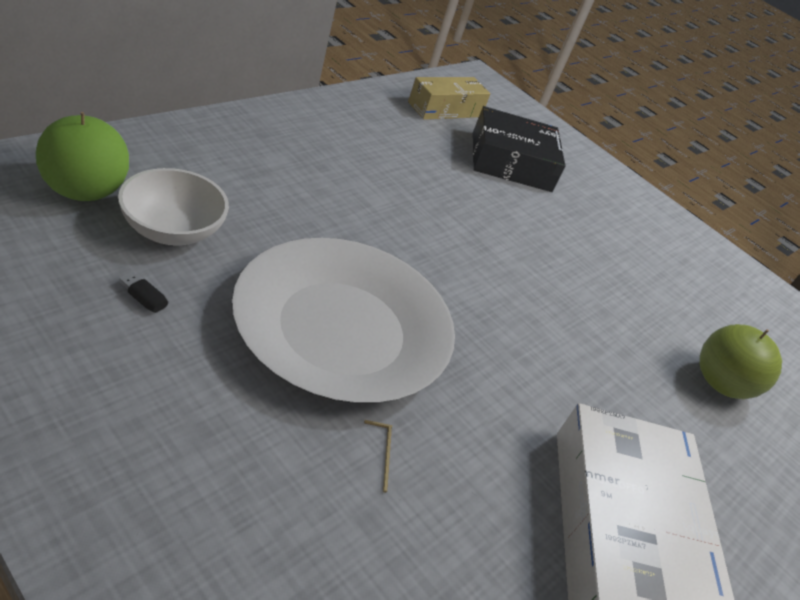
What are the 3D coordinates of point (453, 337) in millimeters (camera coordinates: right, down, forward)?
(42, 30, 576)

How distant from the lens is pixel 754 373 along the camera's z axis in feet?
1.992

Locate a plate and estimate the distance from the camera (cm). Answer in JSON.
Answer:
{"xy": [343, 320], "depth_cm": 58.1}

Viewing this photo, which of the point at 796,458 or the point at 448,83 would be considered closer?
the point at 796,458

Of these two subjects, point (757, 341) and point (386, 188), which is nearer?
point (757, 341)

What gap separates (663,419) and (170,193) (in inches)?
17.93

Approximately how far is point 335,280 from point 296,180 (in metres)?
0.144

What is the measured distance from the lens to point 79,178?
1.856ft

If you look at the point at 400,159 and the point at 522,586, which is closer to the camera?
the point at 522,586

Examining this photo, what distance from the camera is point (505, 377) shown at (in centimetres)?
59.0

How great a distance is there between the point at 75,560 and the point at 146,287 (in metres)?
0.208

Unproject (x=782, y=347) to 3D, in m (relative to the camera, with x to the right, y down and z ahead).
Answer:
(0.379, 0.047, 0.725)

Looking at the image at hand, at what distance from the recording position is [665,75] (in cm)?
305.1

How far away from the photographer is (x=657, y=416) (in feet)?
1.987

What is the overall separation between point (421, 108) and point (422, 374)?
1.379ft

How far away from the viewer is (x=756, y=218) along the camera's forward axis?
92.31 inches

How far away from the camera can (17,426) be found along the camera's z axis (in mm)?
446

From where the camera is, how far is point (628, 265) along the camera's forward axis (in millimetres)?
756
